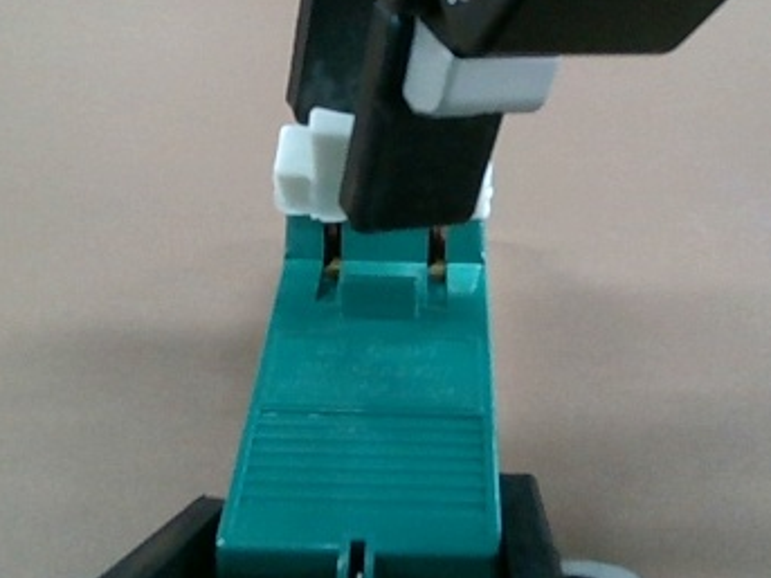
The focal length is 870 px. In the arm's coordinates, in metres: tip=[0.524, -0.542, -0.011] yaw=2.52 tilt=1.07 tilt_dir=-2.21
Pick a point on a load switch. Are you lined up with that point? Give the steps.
Load switch: pixel (363, 435)
Spot straight below the gripper: (361, 525)
Offset right in the picture ≈ 0.002 m
Offset up in the picture ≈ -0.007 m, ignoring height (the point only appears above the landing spot because of the viewpoint)
Picture right, in the arm's axes = (cos(yaw), sin(yaw)) = (cos(2.52), sin(2.52)) = (-0.813, 0.582)
Picture up, in the arm's axes = (-sin(yaw), cos(yaw)) = (-0.582, -0.813)
Move = offset right × picture right + offset up × picture up = 0.002 × (-0.813, 0.582) + (-0.007) × (-0.582, -0.813) = (0.002, 0.007) m
Goal = tip + move = (0.524, -0.542) + (0.002, 0.007) = (0.526, -0.535) m
Length of the move = √(0.002² + 0.007²) = 0.007 m
Lined up (within 0.02 m)? 0.007 < 0.02, so yes
